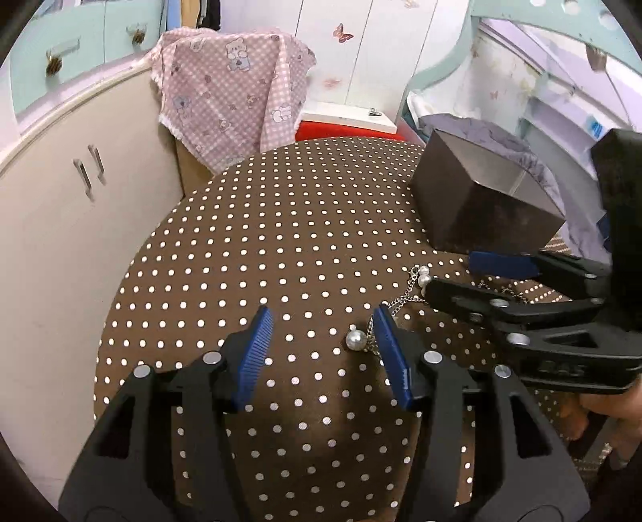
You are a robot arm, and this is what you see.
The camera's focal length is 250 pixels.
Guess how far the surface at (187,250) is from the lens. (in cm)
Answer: 14.5 cm
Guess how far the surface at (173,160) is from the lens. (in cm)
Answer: 88.4 cm
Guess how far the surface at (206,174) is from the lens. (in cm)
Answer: 95.3 cm
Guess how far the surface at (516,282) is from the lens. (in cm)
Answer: 17.6 cm
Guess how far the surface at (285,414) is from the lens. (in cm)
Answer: 9.5 cm
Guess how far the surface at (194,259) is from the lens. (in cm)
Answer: 14.2 cm
